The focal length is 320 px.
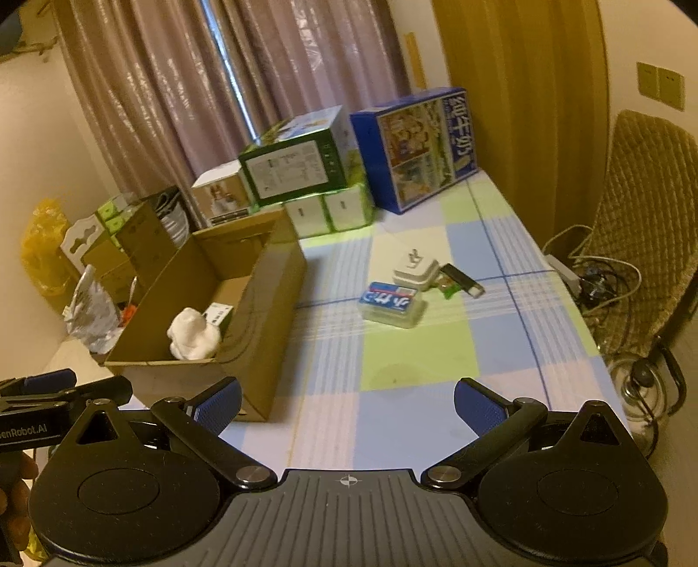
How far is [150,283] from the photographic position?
1.279 m

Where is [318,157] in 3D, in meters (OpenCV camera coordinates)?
(-0.058, -0.280, 0.589)

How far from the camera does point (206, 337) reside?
1.541ft

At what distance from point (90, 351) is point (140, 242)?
0.538 m

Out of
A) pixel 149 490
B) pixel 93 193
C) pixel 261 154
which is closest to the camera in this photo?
pixel 149 490

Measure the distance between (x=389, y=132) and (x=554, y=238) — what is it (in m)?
0.680

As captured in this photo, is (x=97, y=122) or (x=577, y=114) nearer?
(x=577, y=114)

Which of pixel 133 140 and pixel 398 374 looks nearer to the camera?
pixel 398 374

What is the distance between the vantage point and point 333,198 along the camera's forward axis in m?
0.642

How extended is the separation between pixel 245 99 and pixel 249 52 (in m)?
0.252

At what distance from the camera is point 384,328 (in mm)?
465

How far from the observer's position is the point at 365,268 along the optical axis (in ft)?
1.905

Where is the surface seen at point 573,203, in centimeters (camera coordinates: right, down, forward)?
(72.0, -31.4, 82.8)

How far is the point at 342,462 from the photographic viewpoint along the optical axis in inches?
12.92

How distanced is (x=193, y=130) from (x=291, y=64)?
25.17 inches

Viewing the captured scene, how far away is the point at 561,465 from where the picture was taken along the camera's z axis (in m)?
0.052

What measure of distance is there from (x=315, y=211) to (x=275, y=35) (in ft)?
4.010

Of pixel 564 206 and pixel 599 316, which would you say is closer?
pixel 599 316

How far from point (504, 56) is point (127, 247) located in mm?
1497

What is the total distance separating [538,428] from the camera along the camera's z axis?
0.241 feet

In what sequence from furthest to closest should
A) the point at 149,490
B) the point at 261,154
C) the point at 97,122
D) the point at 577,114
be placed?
1. the point at 97,122
2. the point at 577,114
3. the point at 261,154
4. the point at 149,490

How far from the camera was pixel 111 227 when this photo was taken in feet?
4.338

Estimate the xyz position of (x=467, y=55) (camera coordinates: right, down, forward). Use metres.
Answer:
(0.288, -0.599, 0.586)
